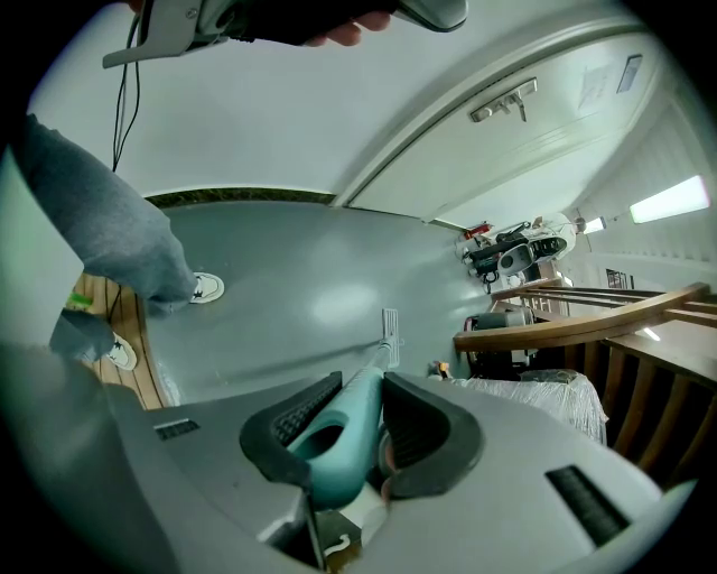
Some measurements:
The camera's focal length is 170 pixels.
The actual distance between point <213, 338> and point <257, 362> is close to 22 centimetres.
Of the two, point <229, 257> and point <213, 338>, the one nearest the camera is point <213, 338>.
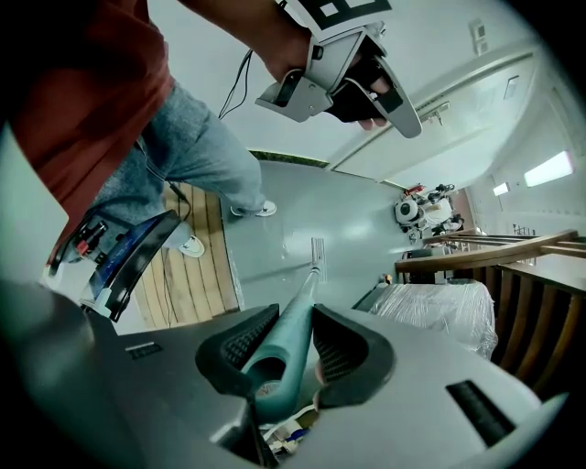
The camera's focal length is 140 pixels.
The actual distance between point <312, 224> and point <301, 244> is close to 21 centimetres.
Of the two, point <403, 173> and point <283, 169>, the one nearest the camera is point <283, 169>.
